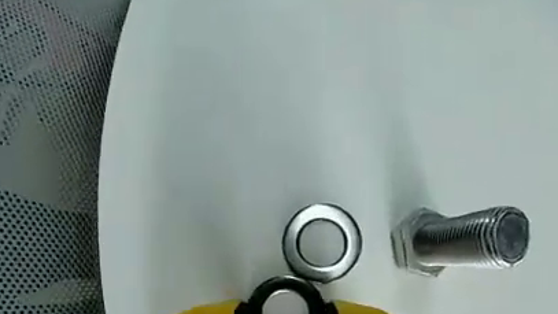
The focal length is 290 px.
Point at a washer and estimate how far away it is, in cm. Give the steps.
Location: (331, 213)
Edges: (283, 243), (361, 243)
Apparent span = 361 − 283 = 78 px
Physical span ≈ 3.7 cm
Depth = focal length × physical span ÷ apparent span = 290 × 3.7 ÷ 78 = 13.8 cm
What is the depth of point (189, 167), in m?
0.14
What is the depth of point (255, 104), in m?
0.15
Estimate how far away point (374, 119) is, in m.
0.15
